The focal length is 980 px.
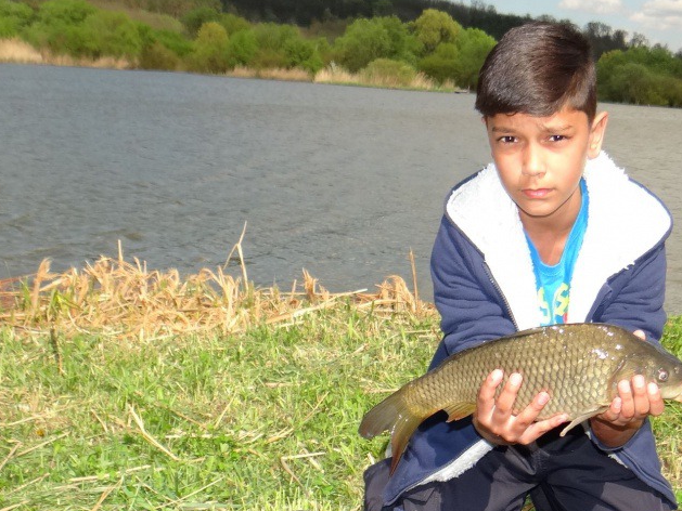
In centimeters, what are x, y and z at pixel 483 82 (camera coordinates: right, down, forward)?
(33, -40, 228)

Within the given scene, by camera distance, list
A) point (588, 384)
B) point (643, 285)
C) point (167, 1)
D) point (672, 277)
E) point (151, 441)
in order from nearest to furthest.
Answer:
point (588, 384), point (643, 285), point (151, 441), point (672, 277), point (167, 1)

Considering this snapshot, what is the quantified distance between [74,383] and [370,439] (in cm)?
106

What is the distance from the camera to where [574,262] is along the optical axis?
2.53 m

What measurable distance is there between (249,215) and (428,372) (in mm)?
7184

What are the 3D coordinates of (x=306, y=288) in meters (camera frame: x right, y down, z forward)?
(-0.17, 0.16, 4.95)

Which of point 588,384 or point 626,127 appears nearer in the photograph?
point 588,384

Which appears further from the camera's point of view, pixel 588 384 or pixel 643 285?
pixel 643 285

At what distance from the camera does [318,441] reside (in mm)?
3071

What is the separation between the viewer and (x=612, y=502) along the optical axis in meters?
2.47

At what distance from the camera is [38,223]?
28.0ft

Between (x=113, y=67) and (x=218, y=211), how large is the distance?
4109cm

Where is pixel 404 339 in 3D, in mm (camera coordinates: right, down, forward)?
(270, 352, 4110)

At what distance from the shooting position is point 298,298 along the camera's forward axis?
4918 millimetres

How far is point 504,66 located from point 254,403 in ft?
5.28

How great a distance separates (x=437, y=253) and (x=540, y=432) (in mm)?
618

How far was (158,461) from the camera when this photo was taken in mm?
2911

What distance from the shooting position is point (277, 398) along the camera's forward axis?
340cm

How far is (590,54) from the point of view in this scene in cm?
238

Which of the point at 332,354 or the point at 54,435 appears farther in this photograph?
the point at 332,354

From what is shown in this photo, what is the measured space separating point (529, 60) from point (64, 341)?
2375mm

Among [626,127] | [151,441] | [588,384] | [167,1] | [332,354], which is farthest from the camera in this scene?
[167,1]

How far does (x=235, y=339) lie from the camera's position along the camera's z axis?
4.05 meters
